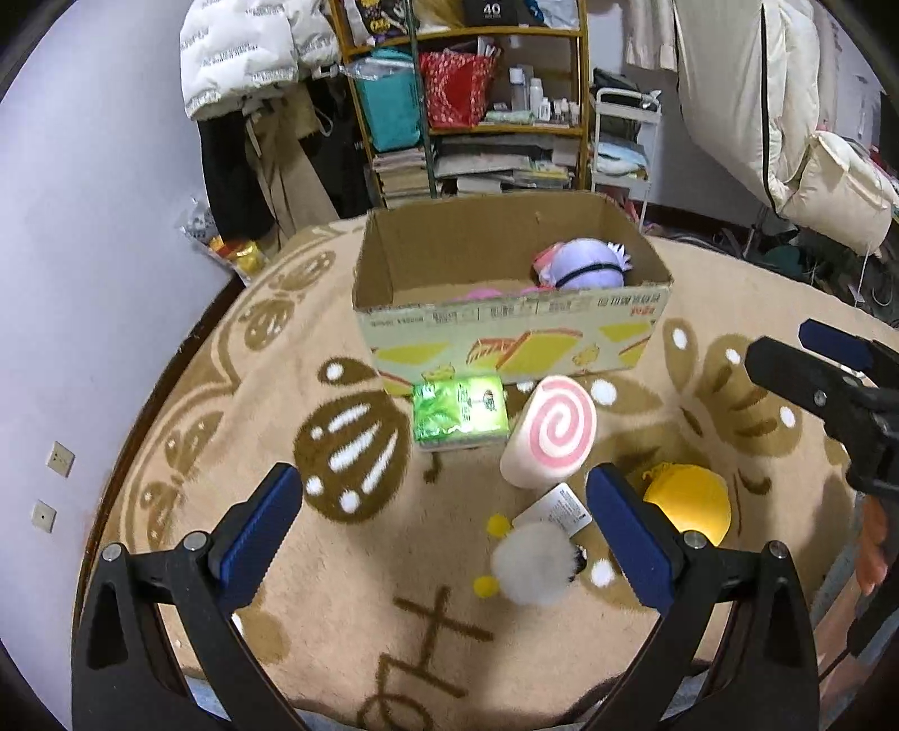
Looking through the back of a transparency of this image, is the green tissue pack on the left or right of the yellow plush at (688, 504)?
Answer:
right
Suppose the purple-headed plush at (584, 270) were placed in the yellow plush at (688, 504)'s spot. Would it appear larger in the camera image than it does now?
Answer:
yes
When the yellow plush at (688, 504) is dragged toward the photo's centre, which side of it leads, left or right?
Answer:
left
